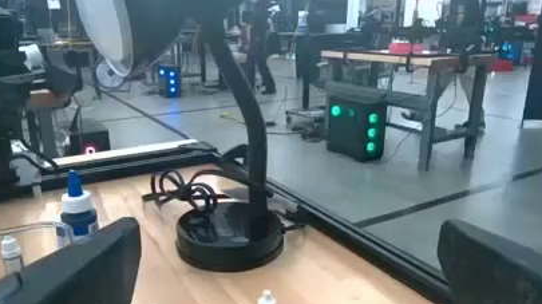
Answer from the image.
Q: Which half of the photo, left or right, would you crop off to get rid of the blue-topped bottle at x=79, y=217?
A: Left.
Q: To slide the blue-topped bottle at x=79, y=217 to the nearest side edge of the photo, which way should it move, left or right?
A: Left.
